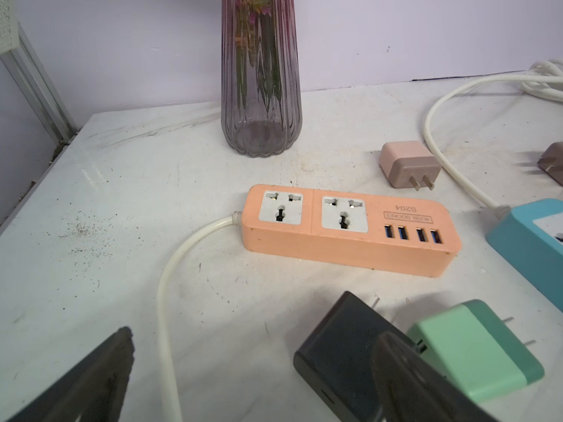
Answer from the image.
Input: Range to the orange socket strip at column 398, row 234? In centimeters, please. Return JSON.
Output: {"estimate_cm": 18.0}
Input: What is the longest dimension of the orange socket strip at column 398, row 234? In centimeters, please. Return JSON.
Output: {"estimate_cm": 15.8}
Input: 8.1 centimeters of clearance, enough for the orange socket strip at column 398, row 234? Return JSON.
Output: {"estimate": true}
